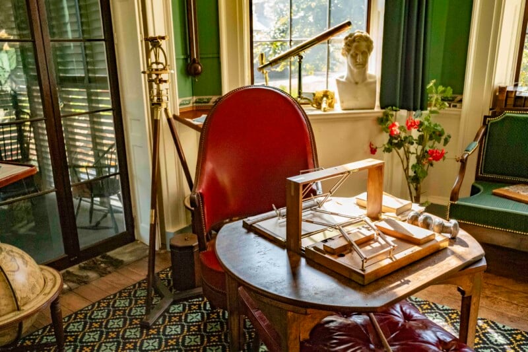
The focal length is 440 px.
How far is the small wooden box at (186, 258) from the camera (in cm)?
246.3
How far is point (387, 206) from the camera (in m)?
1.681
